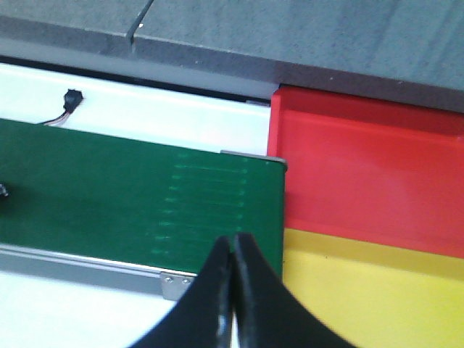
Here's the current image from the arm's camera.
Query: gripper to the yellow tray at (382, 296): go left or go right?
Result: Right.
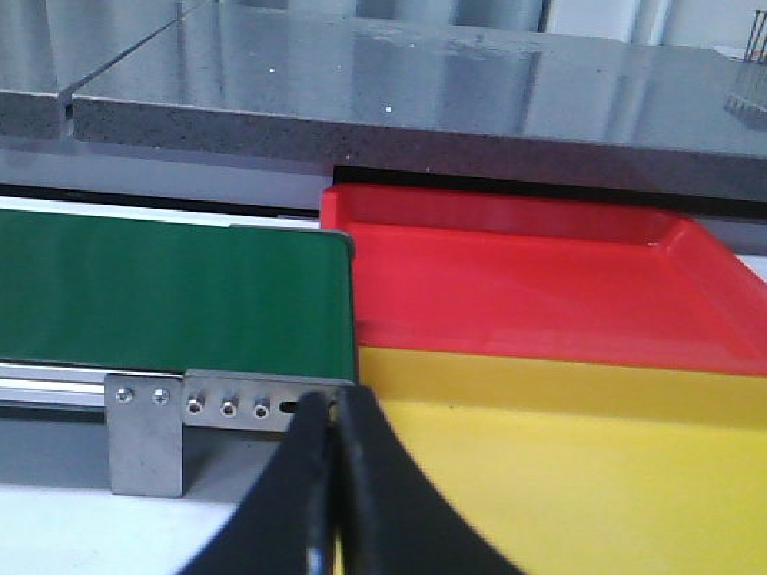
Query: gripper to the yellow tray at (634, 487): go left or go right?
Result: Right.
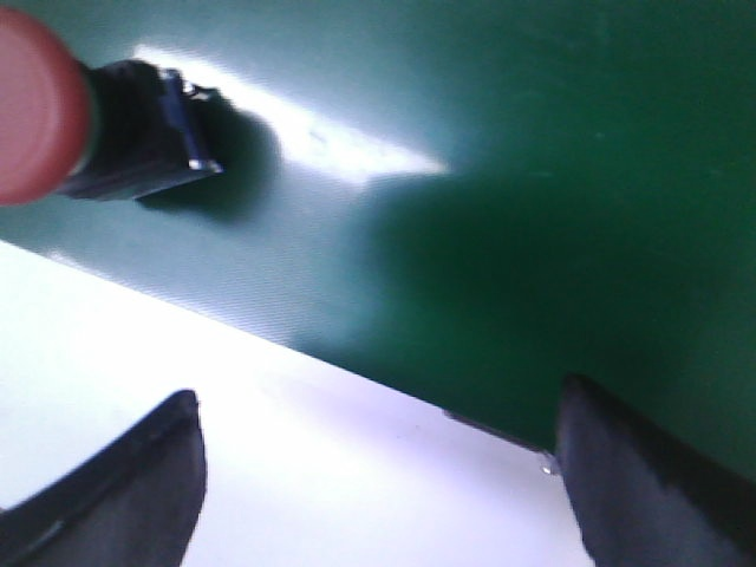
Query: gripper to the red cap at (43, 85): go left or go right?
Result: Left.
